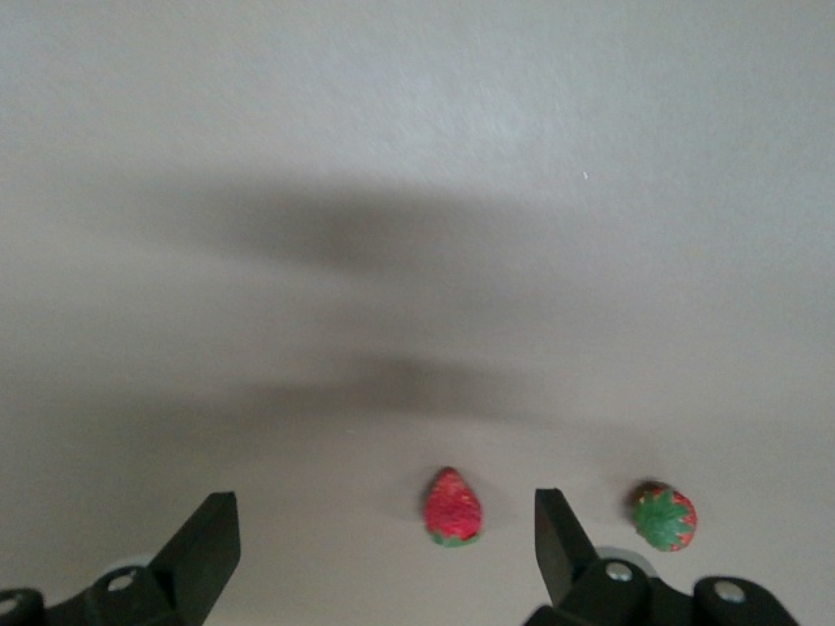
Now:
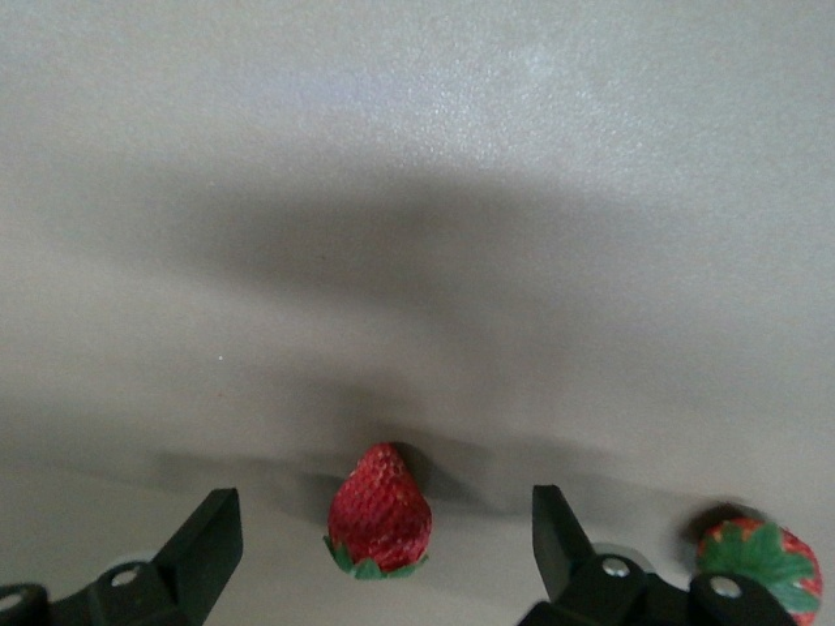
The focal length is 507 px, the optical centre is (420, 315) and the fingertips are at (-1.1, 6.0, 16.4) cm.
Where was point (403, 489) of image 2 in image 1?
[467, 496]
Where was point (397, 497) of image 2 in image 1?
[464, 501]
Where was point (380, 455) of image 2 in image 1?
[449, 477]
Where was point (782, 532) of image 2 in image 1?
[673, 493]
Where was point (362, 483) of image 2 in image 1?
[444, 495]
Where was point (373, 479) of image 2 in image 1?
[450, 492]
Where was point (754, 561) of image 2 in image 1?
[659, 511]
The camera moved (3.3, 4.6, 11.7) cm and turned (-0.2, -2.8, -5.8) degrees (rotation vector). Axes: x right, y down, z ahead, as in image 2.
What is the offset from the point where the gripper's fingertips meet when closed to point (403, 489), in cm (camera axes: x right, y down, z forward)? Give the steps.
Match in image 1: (467, 496)
Lens distortion: small
Corrected for the turn = (467, 496) rotated by (0.2, 2.8, 5.8) degrees = (473, 500)
Parallax in x = 473 - 403 = 70 px
Pixels from centre = 473 - 420 = 53 px
Depth = (focal length × move right - pixels from centre × move ahead) / parallax = (507 × 3.3 - 53 × 11.7) / 70 = (1673.1 - 620.1) / 70 = 1053 / 70 = 15.0 cm
Right of the camera = (x - centre x) × depth / focal length = (403 - 420) × 15.0 / 507 = -0.5 cm
Down from the camera = (y - centre y) × depth / focal length = (489 - 315) × 15.0 / 507 = 5.1 cm
Offset = (right, down, depth) - fingertips = (-0.5, 5.1, 15.0) - (-1.1, 6.0, 16.4) = (0.6, -0.9, -1.4) cm
Between the fingers? yes
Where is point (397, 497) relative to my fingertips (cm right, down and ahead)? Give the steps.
Match in image 1: (464, 501)
Lens distortion: small
Corrected for the turn = (464, 501) rotated by (0.2, 2.8, 5.8) degrees = (470, 505)
Parallax in x = 470 - 397 = 73 px
Pixels from centre = 470 - 420 = 50 px
Depth = (focal length × move right - pixels from centre × move ahead) / parallax = (507 × 3.3 - 50 × 11.7) / 73 = (1673.1 - 585) / 73 = 1088.1 / 73 = 14.9 cm
Right of the camera = (x - centre x) × depth / focal length = (397 - 420) × 14.9 / 507 = -0.7 cm
Down from the camera = (y - centre y) × depth / focal length = (497 - 315) × 14.9 / 507 = 5.3 cm
Offset = (right, down, depth) - fingertips = (-0.7, 5.3, 14.9) - (-1.1, 6.0, 16.4) = (0.4, -0.7, -1.5) cm
Between the fingers? yes
